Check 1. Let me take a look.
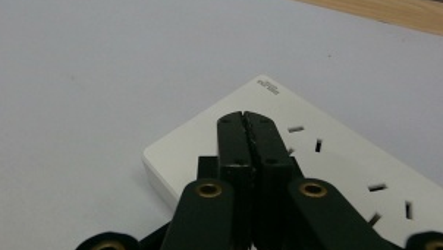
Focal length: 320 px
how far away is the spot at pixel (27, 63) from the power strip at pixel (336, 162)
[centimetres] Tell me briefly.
Just about 23.4 centimetres.
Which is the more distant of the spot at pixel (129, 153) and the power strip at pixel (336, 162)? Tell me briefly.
The farther one is the spot at pixel (129, 153).
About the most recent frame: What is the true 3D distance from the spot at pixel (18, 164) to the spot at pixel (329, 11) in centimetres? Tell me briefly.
Straight line: 25.8 centimetres.
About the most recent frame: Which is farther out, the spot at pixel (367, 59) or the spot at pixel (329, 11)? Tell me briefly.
I think the spot at pixel (329, 11).
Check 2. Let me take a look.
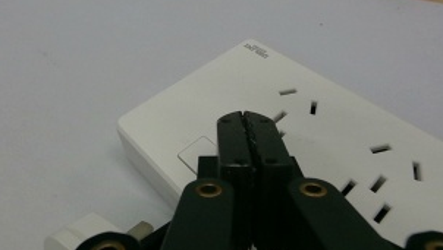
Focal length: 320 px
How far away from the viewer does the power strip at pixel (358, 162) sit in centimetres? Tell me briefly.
Close to 11.6 centimetres.
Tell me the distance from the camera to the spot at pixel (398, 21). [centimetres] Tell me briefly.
About 21.6 centimetres from the camera.
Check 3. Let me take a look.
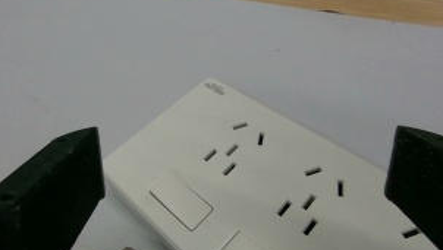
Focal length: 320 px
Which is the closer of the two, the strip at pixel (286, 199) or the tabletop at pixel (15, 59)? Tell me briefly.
The strip is the nearer one.
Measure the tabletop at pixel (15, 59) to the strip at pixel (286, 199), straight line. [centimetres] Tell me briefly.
Approximately 26.5 centimetres.
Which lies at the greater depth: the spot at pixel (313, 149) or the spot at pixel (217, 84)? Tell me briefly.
The spot at pixel (217, 84) is more distant.
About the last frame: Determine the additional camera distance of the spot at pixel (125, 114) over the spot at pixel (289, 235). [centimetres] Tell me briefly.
8.7 centimetres farther.
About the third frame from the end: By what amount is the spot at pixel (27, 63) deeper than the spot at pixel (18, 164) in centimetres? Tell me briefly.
Looks like 6.3 centimetres.
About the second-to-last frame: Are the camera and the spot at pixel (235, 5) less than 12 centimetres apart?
no
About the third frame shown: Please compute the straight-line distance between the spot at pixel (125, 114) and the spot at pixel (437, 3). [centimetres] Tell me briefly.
Best guess: 30.0 centimetres.
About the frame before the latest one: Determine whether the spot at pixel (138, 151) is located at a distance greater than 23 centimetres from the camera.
no
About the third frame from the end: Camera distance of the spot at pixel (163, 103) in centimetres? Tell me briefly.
Roughly 20.7 centimetres from the viewpoint.
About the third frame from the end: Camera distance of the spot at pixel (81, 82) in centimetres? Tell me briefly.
Maybe 22.4 centimetres.
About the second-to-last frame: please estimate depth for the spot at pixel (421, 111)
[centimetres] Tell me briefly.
Around 16.3 centimetres.
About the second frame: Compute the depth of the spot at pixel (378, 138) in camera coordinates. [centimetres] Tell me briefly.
12.3 centimetres.
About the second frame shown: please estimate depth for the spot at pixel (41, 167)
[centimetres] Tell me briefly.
That's 14.9 centimetres.
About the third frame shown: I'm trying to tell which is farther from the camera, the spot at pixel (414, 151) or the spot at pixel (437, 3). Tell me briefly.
The more distant is the spot at pixel (437, 3).
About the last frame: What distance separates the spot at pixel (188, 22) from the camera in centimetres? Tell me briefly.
28.1 centimetres or so.
